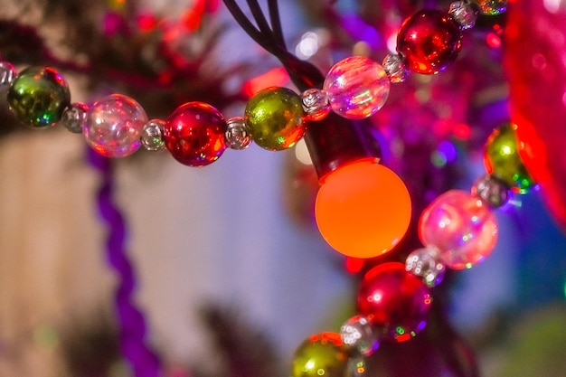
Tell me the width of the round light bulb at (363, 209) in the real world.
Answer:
Around 1.3 cm, I'd say.
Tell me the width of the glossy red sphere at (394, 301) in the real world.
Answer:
Around 1.0 cm, I'd say.
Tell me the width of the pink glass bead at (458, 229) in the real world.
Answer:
Around 1.0 cm, I'd say.
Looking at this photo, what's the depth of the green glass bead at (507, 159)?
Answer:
The green glass bead at (507, 159) sits about 11.1 cm away.
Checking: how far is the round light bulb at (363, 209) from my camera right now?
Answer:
About 10.5 cm.
